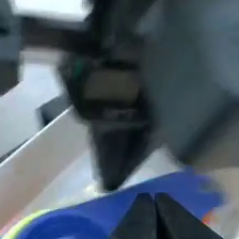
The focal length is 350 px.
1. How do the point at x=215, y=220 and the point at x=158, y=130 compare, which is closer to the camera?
the point at x=158, y=130
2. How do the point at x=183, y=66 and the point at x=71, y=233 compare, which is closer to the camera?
the point at x=183, y=66
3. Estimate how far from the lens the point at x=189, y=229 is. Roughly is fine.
0.08 meters
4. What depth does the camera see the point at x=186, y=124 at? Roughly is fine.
0.09 meters
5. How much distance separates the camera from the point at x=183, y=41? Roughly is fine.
0.10 meters
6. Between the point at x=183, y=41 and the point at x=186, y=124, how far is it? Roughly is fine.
0.02 meters
